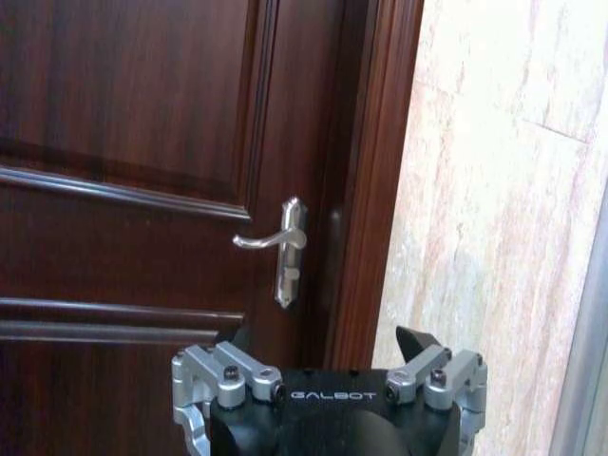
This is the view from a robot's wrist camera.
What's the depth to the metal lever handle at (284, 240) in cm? 49 centimeters
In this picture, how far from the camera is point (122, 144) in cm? 44 centimeters
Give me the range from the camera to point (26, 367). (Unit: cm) 44 centimeters
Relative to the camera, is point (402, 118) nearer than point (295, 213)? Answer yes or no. Yes
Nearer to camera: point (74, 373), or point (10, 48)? Point (10, 48)
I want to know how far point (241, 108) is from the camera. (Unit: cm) 49 centimeters
